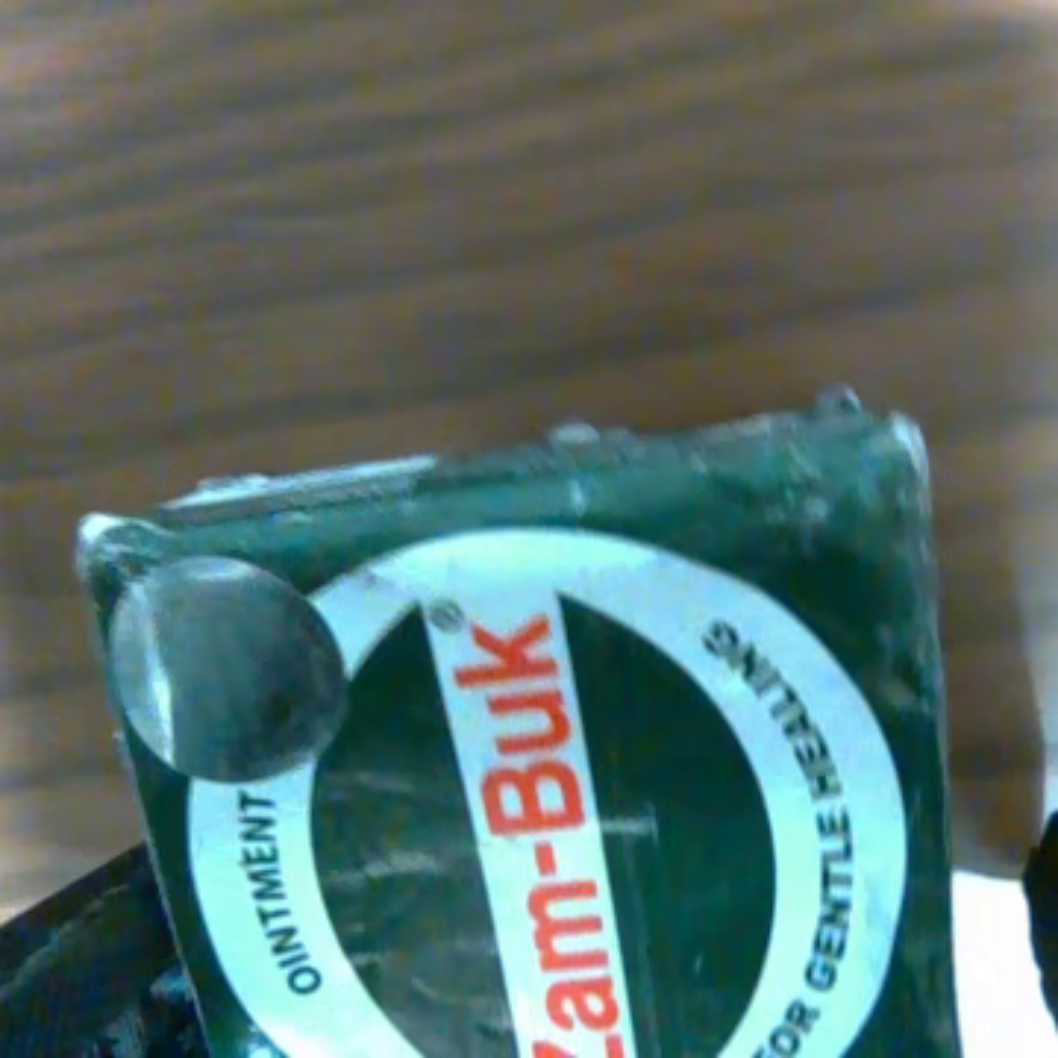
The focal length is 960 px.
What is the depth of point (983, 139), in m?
0.085
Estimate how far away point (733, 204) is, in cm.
8.6
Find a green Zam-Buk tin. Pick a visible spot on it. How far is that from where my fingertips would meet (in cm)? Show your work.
Where the fingertips would meet: at (621, 869), depth: about 9.5 cm
Green Zam-Buk tin: at (527, 686), depth: about 6.6 cm
Ahead = object depth - fingertip depth = 6.6 - 9.5 = -2.9 cm
Right of the fingertips: about -0.6 cm
Down from the fingertips: about -2.3 cm
Total distance = sqrt(ahead^2 + right^2 + down^2) = sqrt((-2.9)^2 + (-0.6)^2 + (-2.3)^2) = 3.7 cm
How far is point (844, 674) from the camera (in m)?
0.066
